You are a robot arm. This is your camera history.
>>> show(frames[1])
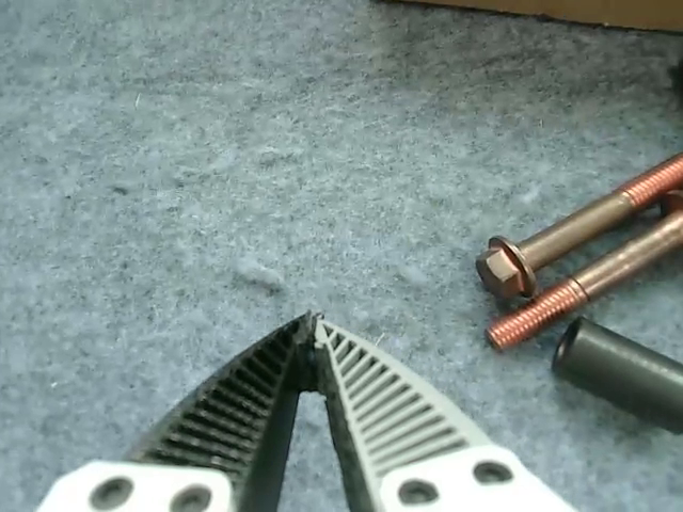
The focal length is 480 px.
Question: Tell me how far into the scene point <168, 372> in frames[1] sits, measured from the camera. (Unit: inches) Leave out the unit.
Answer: 6.2

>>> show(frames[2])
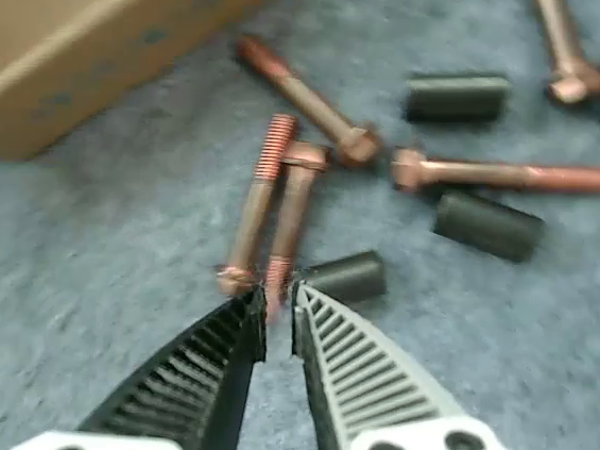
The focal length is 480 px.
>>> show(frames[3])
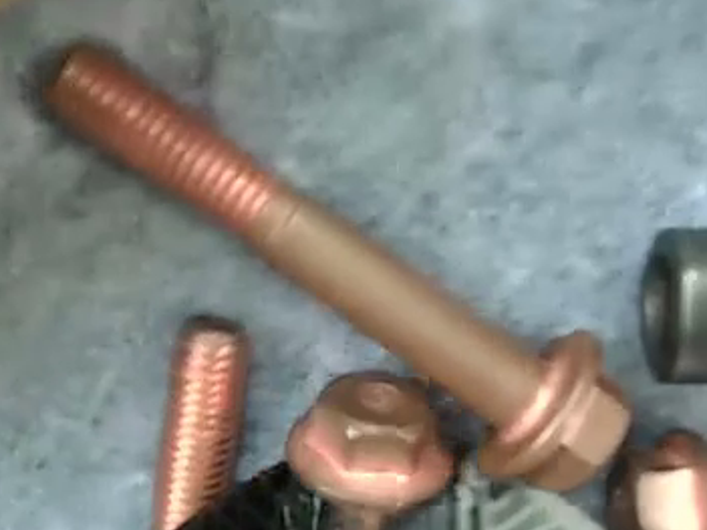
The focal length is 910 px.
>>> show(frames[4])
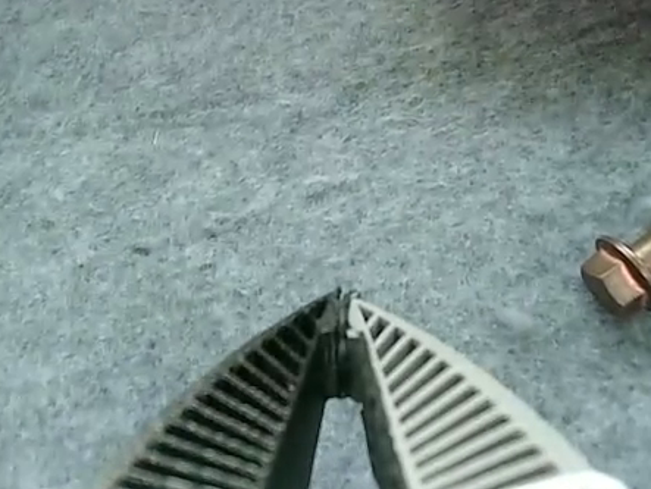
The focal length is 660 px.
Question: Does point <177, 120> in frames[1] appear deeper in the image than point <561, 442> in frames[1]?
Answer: Yes

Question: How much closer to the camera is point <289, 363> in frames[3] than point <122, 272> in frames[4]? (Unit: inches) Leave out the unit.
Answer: 3.7

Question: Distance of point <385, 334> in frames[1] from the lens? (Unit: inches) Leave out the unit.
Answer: 6.0

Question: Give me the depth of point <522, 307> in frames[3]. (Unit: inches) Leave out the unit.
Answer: 4.4

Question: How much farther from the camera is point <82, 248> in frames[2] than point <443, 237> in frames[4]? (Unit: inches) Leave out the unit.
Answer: 1.8

